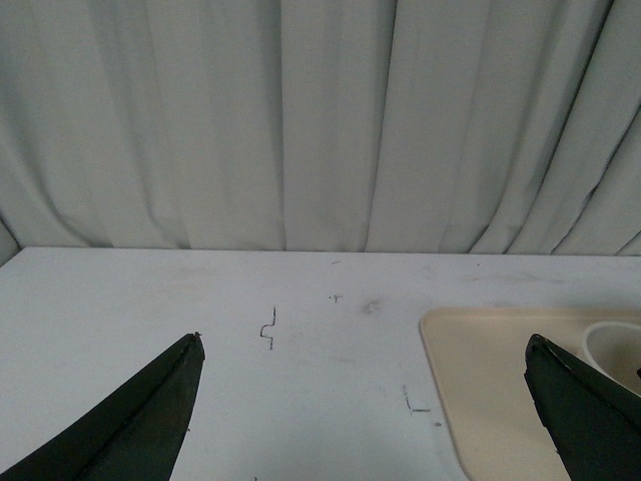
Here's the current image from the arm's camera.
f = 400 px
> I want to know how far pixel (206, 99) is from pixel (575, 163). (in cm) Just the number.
46
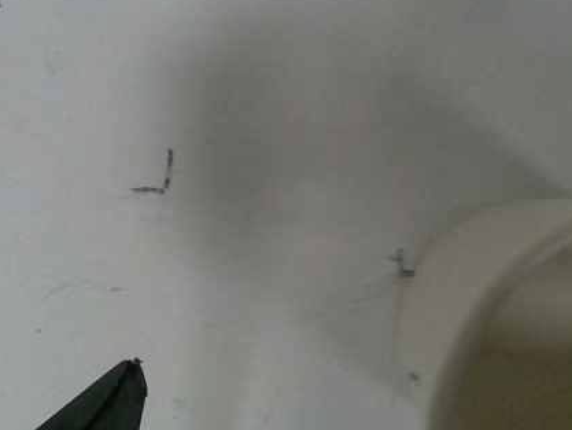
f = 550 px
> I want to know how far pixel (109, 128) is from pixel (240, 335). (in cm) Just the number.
8
